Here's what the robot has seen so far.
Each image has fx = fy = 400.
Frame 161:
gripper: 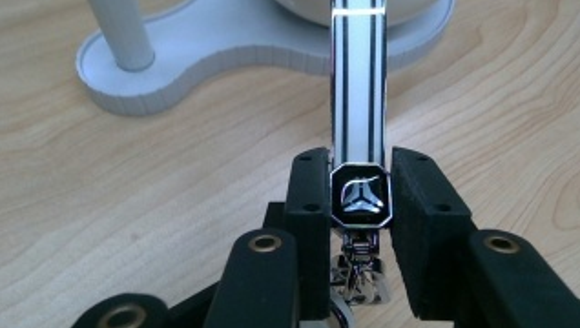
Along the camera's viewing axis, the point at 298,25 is 0.24 m out.
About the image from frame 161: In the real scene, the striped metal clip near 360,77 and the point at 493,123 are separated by 0.16 m, point to point.
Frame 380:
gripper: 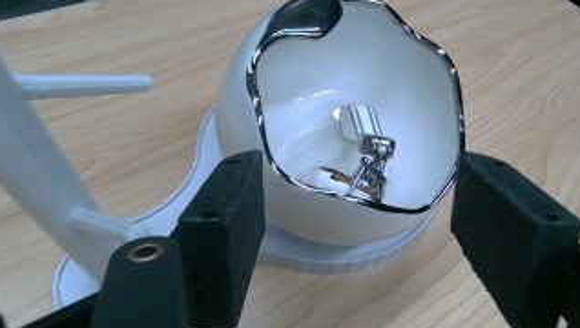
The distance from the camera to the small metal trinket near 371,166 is 0.18 m.
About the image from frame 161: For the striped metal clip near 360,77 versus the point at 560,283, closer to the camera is the point at 560,283.
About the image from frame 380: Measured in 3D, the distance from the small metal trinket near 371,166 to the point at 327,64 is 0.09 m.
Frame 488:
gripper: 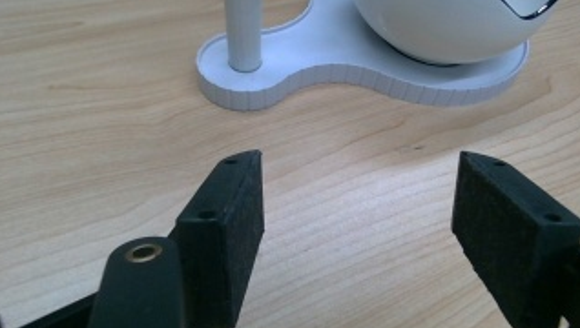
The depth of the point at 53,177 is 0.21 m.
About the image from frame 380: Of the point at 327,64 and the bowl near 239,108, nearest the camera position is the bowl near 239,108.
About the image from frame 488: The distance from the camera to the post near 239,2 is 0.20 m.
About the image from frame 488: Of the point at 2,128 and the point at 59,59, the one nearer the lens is the point at 2,128.
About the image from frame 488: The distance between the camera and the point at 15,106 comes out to 0.23 m.
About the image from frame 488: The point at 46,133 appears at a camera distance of 0.22 m.
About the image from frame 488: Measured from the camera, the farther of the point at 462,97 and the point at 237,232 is the point at 462,97.
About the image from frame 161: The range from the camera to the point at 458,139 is 0.22 m.
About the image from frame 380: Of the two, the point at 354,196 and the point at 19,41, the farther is the point at 19,41.
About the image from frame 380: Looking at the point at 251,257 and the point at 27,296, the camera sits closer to the point at 251,257.
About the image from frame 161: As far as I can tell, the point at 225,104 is 0.22 m from the camera.
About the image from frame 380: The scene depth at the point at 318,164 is 0.25 m.
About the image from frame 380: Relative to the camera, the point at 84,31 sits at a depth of 0.34 m.
